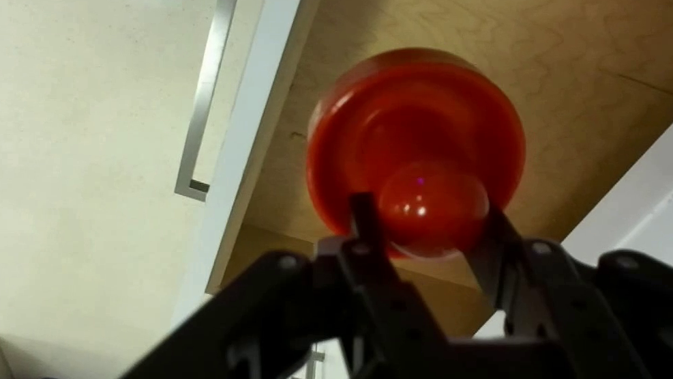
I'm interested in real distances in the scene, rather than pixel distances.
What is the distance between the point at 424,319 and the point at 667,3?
40.1 centimetres

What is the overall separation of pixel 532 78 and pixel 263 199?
278mm

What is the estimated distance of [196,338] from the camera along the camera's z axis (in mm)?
94

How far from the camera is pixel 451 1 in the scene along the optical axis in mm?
378

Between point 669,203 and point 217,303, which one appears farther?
point 669,203

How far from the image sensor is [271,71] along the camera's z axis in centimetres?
28.6

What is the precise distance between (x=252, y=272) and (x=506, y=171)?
0.343ft

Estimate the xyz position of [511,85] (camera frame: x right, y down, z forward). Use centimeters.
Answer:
(14.8, -8.9, 42.4)

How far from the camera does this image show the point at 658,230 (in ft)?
0.998

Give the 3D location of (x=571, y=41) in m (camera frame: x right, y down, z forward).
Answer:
(0.186, -0.117, 0.398)

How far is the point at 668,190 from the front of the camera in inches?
11.41

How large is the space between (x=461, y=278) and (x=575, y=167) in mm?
159

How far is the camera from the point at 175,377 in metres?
0.085

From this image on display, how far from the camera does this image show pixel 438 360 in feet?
0.268

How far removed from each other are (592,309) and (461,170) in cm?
5.8

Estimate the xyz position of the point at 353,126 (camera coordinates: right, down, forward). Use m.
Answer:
(0.006, -0.022, 0.172)

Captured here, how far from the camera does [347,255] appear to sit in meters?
0.124

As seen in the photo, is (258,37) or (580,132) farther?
(580,132)

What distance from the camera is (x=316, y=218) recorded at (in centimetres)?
53.2

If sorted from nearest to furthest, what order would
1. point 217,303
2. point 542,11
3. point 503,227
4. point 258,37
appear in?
1. point 217,303
2. point 503,227
3. point 258,37
4. point 542,11

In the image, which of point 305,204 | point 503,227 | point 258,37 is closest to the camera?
point 503,227

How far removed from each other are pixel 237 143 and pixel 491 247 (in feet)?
0.708

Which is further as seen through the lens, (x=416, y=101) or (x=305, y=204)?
(x=305, y=204)
